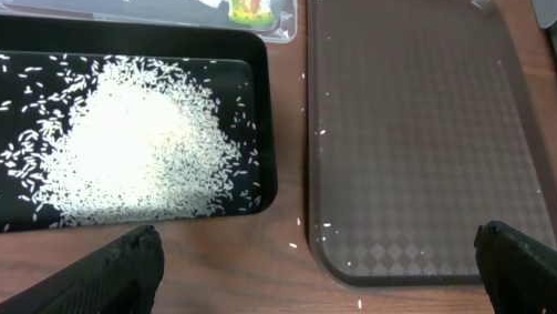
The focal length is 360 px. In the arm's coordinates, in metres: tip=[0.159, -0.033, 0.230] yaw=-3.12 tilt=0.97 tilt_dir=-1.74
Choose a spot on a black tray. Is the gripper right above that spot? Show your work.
Black tray: at (28, 38)
Spot straight below the gripper: (237, 285)
Error right in the picture ≈ -0.215 m
Error up in the picture ≈ 0.202 m
Picture right, in the arm's axes = (cos(yaw), sin(yaw)) = (cos(-3.12), sin(-3.12)) = (-1.000, -0.022)
Picture up, in the arm's axes = (-sin(yaw), cos(yaw)) = (0.022, -1.000)
Move = error right · picture right + error up · picture up = -0.215 · (-1.000, -0.022) + 0.202 · (0.022, -1.000) = (0.219, -0.197) m
Goal = tip + move = (0.159, -0.033) + (0.219, -0.197) = (0.378, -0.230) m
Distance to move = √(0.219² + (-0.197)²) = 0.295 m
Lined up (within 0.02 m)? 0.295 ≥ 0.02, so no
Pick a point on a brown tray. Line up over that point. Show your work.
Brown tray: at (429, 160)
Spot straight below the gripper: (237, 285)
Error right in the picture ≈ 0.196 m
Error up in the picture ≈ 0.130 m
Picture right, in the arm's axes = (cos(yaw), sin(yaw)) = (cos(-3.12), sin(-3.12)) = (-1.000, -0.022)
Picture up, in the arm's axes = (-sin(yaw), cos(yaw)) = (0.022, -1.000)
Move = error right · picture right + error up · picture up = 0.196 · (-1.000, -0.022) + 0.130 · (0.022, -1.000) = (-0.193, -0.134) m
Goal = tip + move = (0.159, -0.033) + (-0.193, -0.134) = (-0.034, -0.167) m
Distance to move = √((-0.193)² + (-0.134)²) = 0.235 m
Lined up already (within 0.02 m)? 0.235 ≥ 0.02, so no
